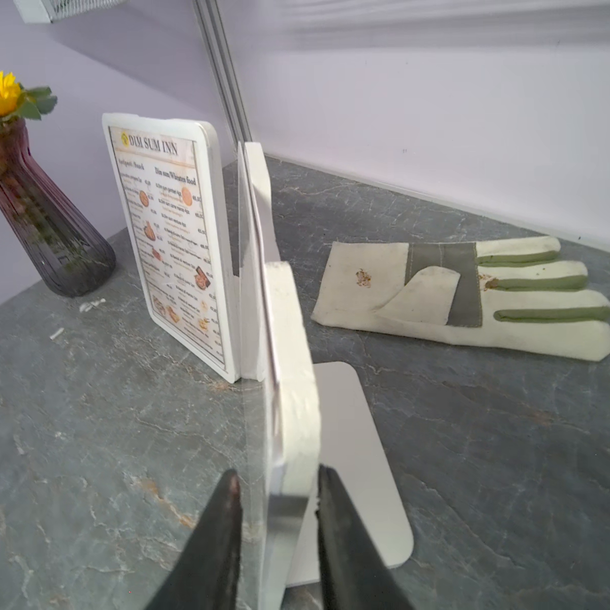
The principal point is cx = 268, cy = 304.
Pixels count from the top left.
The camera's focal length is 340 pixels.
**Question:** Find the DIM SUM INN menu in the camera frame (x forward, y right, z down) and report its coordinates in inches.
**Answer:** (11.3, -3.4, -2.8)

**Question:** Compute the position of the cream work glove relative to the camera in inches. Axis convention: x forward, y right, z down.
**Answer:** (13.2, 7.7, -0.1)

